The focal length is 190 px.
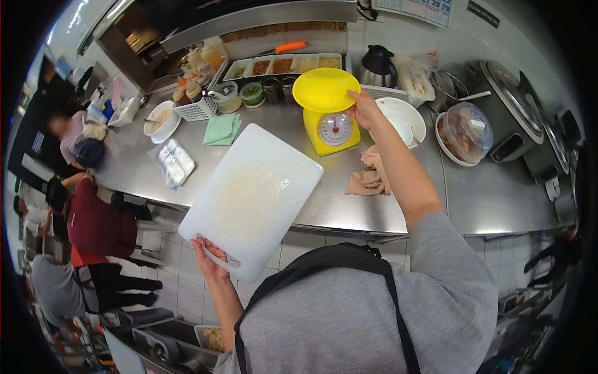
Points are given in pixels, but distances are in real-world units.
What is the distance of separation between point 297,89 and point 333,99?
0.301 ft

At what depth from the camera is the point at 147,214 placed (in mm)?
1538

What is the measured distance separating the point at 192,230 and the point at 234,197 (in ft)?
0.42

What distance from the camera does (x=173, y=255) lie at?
135.9 cm

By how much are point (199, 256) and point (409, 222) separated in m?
0.42

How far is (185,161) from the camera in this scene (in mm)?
589

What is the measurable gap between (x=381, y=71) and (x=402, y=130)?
0.702 feet

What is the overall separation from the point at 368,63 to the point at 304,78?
0.26m

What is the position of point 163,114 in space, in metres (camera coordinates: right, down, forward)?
(-0.624, -0.346, 0.671)

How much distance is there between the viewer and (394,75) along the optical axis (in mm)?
448

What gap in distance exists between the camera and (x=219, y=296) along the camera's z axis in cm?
34.7

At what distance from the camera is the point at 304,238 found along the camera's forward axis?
51.20 inches

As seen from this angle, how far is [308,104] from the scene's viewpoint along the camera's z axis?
1.376 feet

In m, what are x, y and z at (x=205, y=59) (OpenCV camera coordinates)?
(-0.370, -0.521, 0.565)

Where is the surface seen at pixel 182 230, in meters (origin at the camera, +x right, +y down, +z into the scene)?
(-0.267, 0.094, 0.374)

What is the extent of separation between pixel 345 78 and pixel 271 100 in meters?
0.33

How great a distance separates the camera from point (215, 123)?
2.071ft

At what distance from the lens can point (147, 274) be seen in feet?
4.29
